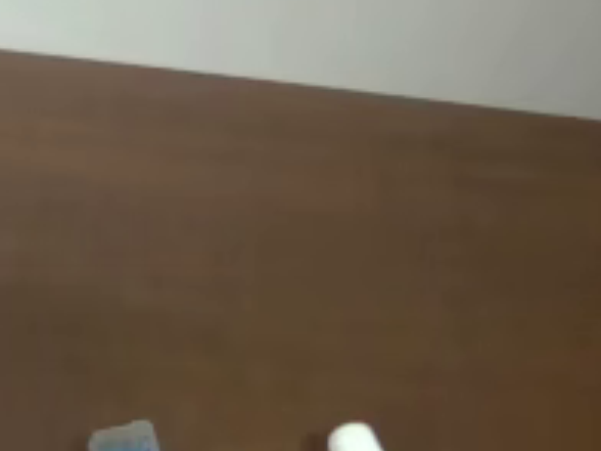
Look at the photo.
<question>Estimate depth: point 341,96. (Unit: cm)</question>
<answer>62.4 cm.</answer>
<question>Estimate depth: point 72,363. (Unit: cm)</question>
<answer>37.2 cm.</answer>
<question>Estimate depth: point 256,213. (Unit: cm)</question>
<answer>49.1 cm.</answer>
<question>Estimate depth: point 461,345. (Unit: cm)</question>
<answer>42.6 cm.</answer>
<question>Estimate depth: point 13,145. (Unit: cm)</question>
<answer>51.1 cm.</answer>
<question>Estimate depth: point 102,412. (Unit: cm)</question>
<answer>35.4 cm.</answer>
